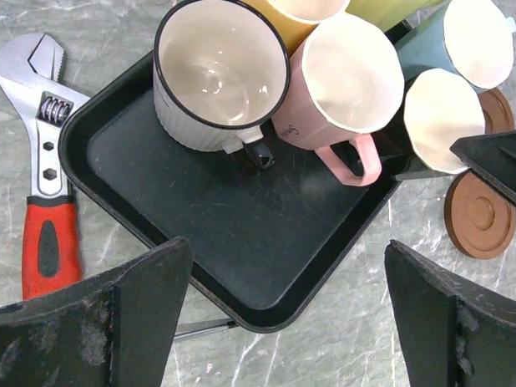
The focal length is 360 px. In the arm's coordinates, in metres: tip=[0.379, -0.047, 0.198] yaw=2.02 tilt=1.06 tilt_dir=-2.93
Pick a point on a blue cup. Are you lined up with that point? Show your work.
Blue cup: pixel (460, 42)
Where the gripper would land, going straight down: (213, 246)
Gap right in the picture ~ 0.173 m
Gap up in the picture ~ 0.168 m
Picture right, in the arm's axes = (cos(yaw), sin(yaw)) = (cos(2.02), sin(2.02)) = (-0.434, 0.901)
Picture up, in the arm's axes = (-sin(yaw), cos(yaw)) = (-0.901, -0.434)
Move = gap right * picture right + gap up * picture up = 0.173 * (-0.434, 0.901) + 0.168 * (-0.901, -0.434) = (-0.226, 0.083) m
New position = tip + move = (0.379, -0.047) + (-0.226, 0.083) = (0.153, 0.036) m
Distance to move = sqrt((-0.226)**2 + 0.083**2) = 0.241 m
Lined up (within 0.02 m)? 0.241 >= 0.02, so no
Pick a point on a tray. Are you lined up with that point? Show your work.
Tray: pixel (274, 225)
Where the gripper would land, going straight down: (213, 246)
Gap right in the picture ~ 0.055 m
Gap up in the picture ~ 0.020 m
Picture right, in the arm's axes = (cos(yaw), sin(yaw)) = (cos(2.02), sin(2.02)) = (-0.434, 0.901)
Picture up, in the arm's axes = (-sin(yaw), cos(yaw)) = (-0.901, -0.434)
Move = gap right * picture right + gap up * picture up = 0.055 * (-0.434, 0.901) + 0.020 * (-0.901, -0.434) = (-0.042, 0.041) m
New position = tip + move = (0.379, -0.047) + (-0.042, 0.041) = (0.337, -0.006) m
Distance to move = sqrt((-0.042)**2 + 0.041**2) = 0.059 m
Lined up (within 0.02 m)? 0.059 >= 0.02, so no
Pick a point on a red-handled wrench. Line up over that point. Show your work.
Red-handled wrench: pixel (27, 60)
Where the gripper would land, going straight down: (213, 246)
Gap right in the picture ~ -0.142 m
Gap up in the picture ~ 0.133 m
Picture right, in the arm's axes = (cos(yaw), sin(yaw)) = (cos(2.02), sin(2.02)) = (-0.434, 0.901)
Picture up, in the arm's axes = (-sin(yaw), cos(yaw)) = (-0.901, -0.434)
Move = gap right * picture right + gap up * picture up = -0.142 * (-0.434, 0.901) + 0.133 * (-0.901, -0.434) = (-0.058, -0.186) m
New position = tip + move = (0.379, -0.047) + (-0.058, -0.186) = (0.321, -0.233) m
Distance to move = sqrt((-0.058)**2 + (-0.186)**2) = 0.195 m
Already lined up (within 0.02 m)? 0.195 >= 0.02, so no
